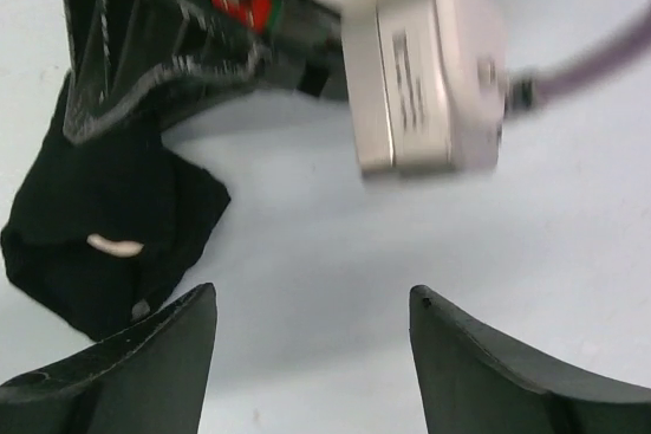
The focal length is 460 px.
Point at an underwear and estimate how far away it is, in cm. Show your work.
Pixel: (109, 246)
Endpoints: (54, 311), (157, 122)
Apparent size = √((157 - 54)² + (311 - 122)²) = 215 px
Actual size ≈ 9.7 cm
Distance from the camera = focal length · actual size / apparent size = 460 · 9.7 / 215 = 20.8 cm
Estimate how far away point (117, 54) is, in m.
0.172
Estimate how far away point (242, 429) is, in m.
0.256
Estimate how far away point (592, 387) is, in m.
0.069
